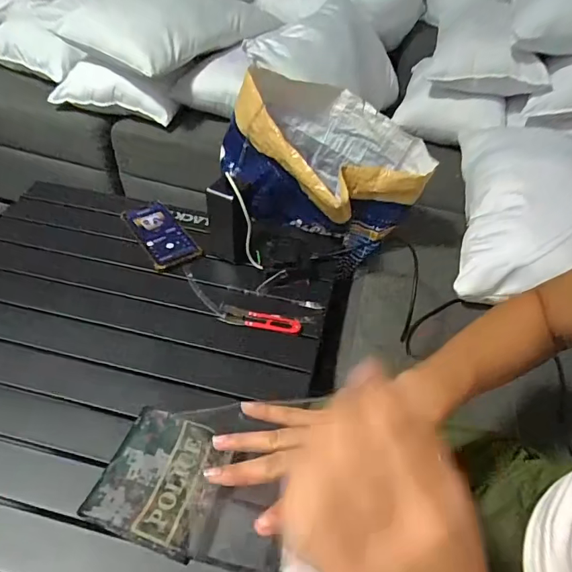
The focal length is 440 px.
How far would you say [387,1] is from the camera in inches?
42.21

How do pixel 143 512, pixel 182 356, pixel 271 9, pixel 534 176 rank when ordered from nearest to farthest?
pixel 143 512 < pixel 182 356 < pixel 534 176 < pixel 271 9

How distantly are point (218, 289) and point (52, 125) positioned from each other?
0.866 meters

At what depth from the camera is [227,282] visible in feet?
2.241

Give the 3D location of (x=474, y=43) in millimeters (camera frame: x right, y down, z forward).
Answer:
(395, -509, 925)

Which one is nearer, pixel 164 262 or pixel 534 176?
pixel 164 262

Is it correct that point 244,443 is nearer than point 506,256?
Yes

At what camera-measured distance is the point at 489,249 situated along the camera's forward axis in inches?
27.50

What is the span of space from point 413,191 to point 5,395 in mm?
644

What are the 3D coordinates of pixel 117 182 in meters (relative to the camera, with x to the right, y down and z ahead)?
(-0.473, -0.292, 1.241)

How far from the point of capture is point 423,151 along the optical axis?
0.722 m

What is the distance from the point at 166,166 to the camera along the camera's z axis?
3.813 ft

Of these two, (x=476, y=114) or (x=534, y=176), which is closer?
(x=534, y=176)

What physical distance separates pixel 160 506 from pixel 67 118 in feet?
3.559

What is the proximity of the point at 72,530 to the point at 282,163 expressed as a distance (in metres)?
0.532

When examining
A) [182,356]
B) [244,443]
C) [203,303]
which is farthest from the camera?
[203,303]

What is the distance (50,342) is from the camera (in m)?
0.593

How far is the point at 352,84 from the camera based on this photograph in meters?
1.254

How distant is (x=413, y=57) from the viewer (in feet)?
4.194

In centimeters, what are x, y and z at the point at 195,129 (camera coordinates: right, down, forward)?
(-22.3, -38.5, 108.9)

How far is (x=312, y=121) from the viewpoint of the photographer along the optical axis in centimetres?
78.5

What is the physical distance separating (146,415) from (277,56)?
784 mm

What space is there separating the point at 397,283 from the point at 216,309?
0.316 m
